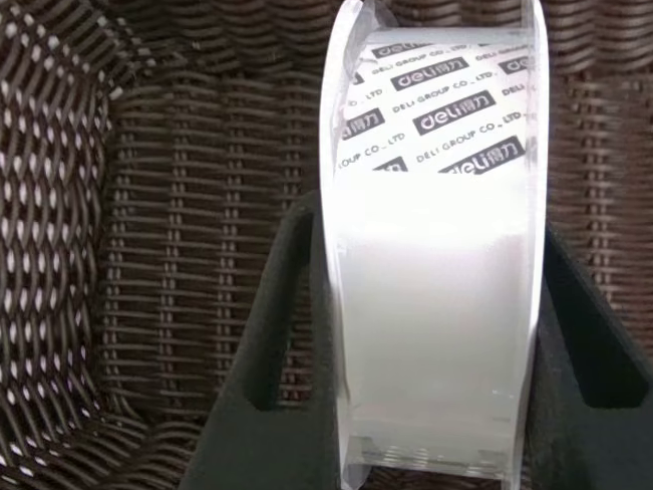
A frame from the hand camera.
Prompt: Tell me how far into the scene point (203, 40) sits, measured from the camera. (Unit: inches)
Response: ~9.0 in.

Prompt: How distant is point (160, 287) from point (226, 256)? (Unit: inches)
Response: ~1.0 in.

Prompt: Tell me how far it is between point (366, 71) and point (10, 116). (Unit: inches)
Response: ~4.8 in.

Prompt: Is distance camera to point (143, 59) smaller than 19 in?
Response: Yes.

Prompt: Less than 4 in from the camera: is that where point (160, 287) is?
Response: No.

Prompt: What's the distance from my viewpoint to point (563, 420)? (Unit: inches)
Response: ~4.2 in.

